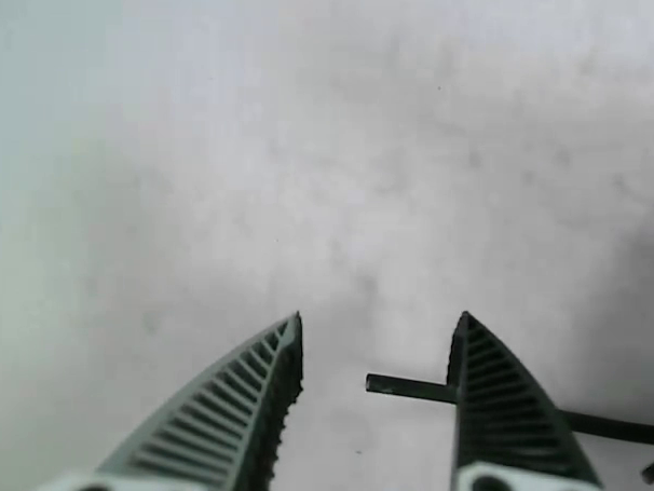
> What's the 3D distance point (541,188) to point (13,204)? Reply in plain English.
Straight line: 21.0 cm.
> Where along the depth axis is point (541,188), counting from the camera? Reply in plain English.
Depth: 16.1 cm.
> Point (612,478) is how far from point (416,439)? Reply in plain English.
Looks like 5.6 cm.
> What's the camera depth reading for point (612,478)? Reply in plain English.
Estimated at 13.9 cm.
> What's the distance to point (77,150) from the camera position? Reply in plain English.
The camera is 20.8 cm from point (77,150).
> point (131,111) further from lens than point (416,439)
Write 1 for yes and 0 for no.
1
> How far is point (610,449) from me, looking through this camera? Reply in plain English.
Approximately 14.1 cm.
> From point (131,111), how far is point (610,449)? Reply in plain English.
It's about 21.1 cm.
